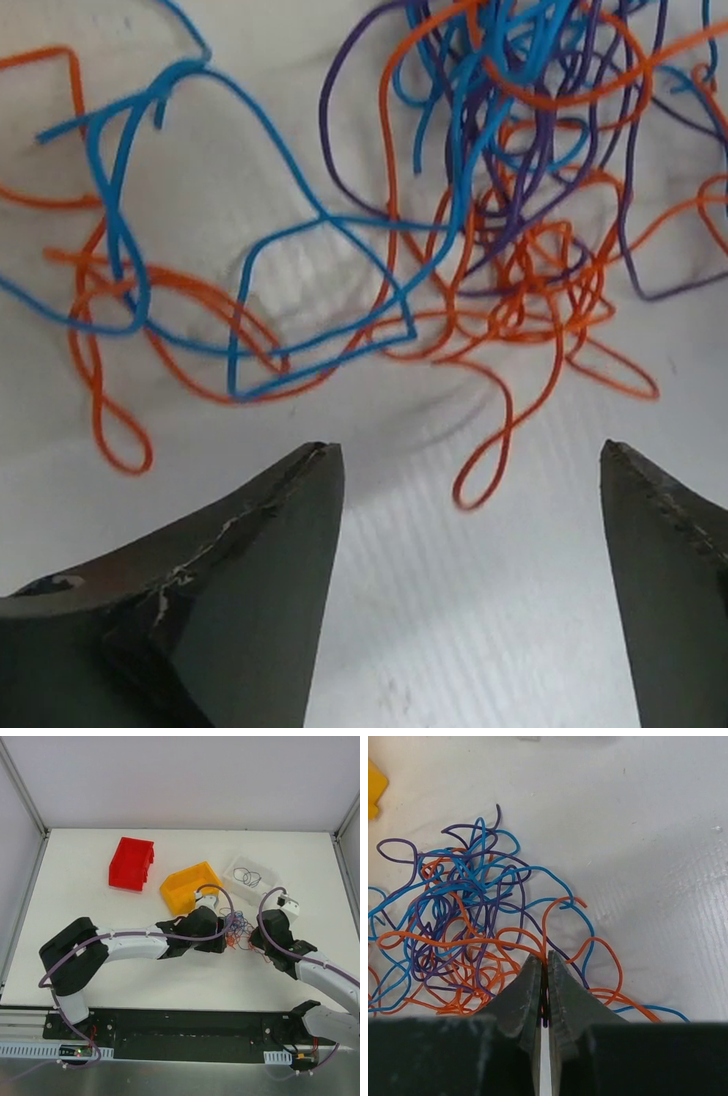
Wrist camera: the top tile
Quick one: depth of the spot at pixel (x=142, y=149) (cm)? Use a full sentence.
Looking through the camera, the spot at pixel (x=142, y=149) is about 16.6 centimeters away.
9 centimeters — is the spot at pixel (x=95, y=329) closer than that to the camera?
No
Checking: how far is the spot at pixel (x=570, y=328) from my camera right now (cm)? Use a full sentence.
The scene depth at the spot at pixel (x=570, y=328) is 19.5 centimeters.
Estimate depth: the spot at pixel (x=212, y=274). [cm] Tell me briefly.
The spot at pixel (x=212, y=274) sits 17.2 centimeters from the camera.
